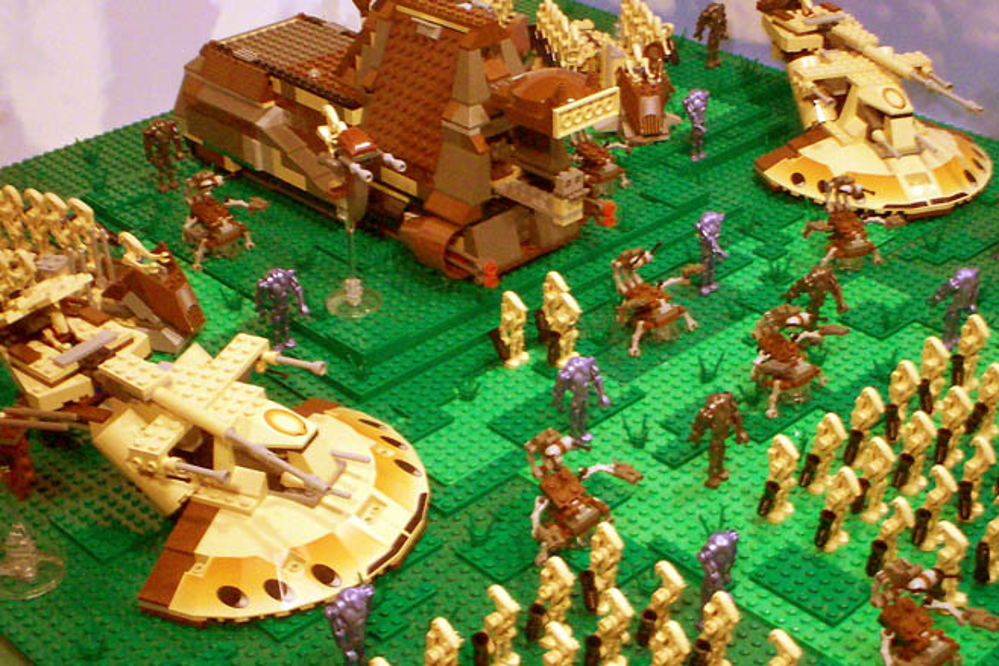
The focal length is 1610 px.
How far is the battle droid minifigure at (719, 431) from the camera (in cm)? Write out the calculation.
Opposite edges: (726, 391), (712, 488)
Actual size ≈ 4.8 cm
Size in the image = √((726 − 712)² + (488 − 391)²) = 98 px
Depth = focal length × actual size / size in the image = 1610 × 4.8 / 98 = 78.9 cm
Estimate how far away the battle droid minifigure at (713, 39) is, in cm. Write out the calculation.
Opposite edges: (709, 2), (712, 67)
Actual size ≈ 5.1 cm
Size in the image = √((712 − 709)² + (67 − 2)²) = 65 px
Depth = focal length × actual size / size in the image = 1610 × 5.1 / 65 = 126.3 cm
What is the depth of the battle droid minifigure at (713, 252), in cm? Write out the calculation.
Opposite edges: (710, 210), (713, 291)
Actual size ≈ 4.8 cm
Size in the image = √((713 − 710)² + (291 − 210)²) = 81 px
Depth = focal length × actual size / size in the image = 1610 × 4.8 / 81 = 95.4 cm
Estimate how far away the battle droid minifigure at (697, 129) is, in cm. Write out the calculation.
Opposite edges: (697, 88), (692, 159)
Actual size ≈ 5.0 cm
Size in the image = √((697 − 692)² + (159 − 88)²) = 71 px
Depth = focal length × actual size / size in the image = 1610 × 5.0 / 71 = 113.4 cm
